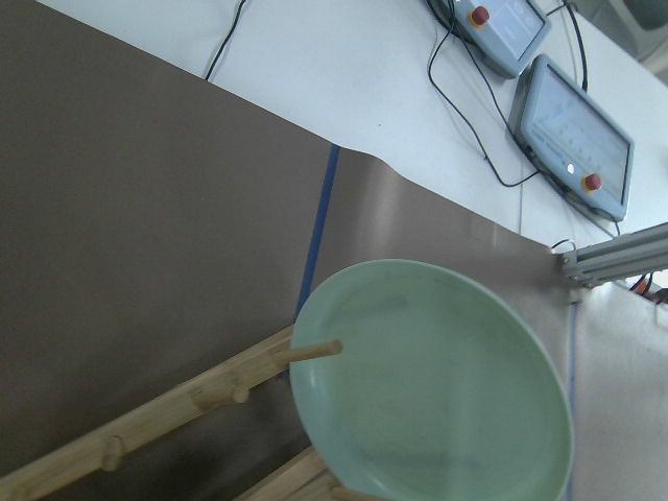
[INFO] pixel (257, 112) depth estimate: 20.1 in.
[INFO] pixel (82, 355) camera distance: 14.6 in.
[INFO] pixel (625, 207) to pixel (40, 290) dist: 34.2 in.
